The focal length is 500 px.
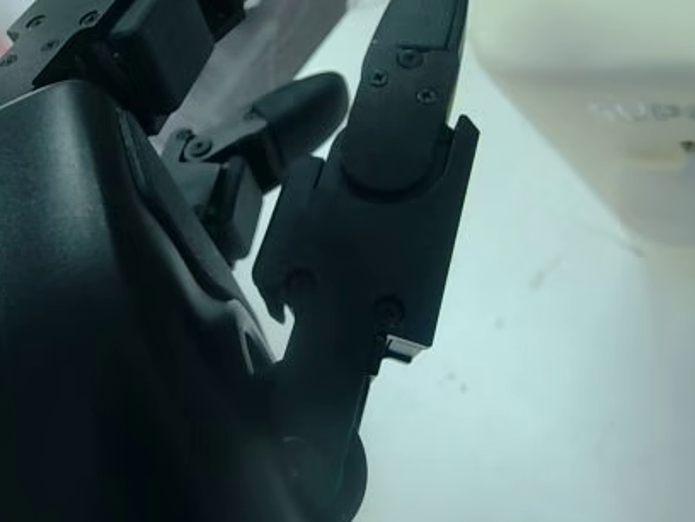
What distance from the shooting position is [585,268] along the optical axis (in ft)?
0.857

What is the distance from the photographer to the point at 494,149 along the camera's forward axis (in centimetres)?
32.0

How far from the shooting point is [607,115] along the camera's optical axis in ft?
0.436

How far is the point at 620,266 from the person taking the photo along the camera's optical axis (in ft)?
0.824

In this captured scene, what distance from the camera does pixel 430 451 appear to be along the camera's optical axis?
0.917 feet

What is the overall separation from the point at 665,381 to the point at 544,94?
0.147m

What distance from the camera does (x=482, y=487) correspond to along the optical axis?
0.257m

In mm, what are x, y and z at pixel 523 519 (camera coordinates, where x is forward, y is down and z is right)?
(241, 111, 75)

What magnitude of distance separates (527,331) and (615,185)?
4.57 inches

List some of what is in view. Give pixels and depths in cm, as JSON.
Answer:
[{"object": "toaster", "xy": [675, 24], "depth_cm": 11.0}]

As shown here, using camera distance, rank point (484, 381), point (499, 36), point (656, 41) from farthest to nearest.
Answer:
point (484, 381), point (499, 36), point (656, 41)

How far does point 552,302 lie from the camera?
266 mm

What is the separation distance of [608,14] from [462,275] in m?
0.195

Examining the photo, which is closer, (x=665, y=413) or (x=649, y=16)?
(x=649, y=16)

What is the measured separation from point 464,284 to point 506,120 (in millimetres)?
107

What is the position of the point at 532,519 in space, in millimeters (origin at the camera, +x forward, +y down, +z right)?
(239, 110, 78)

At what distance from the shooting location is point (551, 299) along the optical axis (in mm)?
267

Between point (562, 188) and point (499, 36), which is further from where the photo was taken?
point (562, 188)
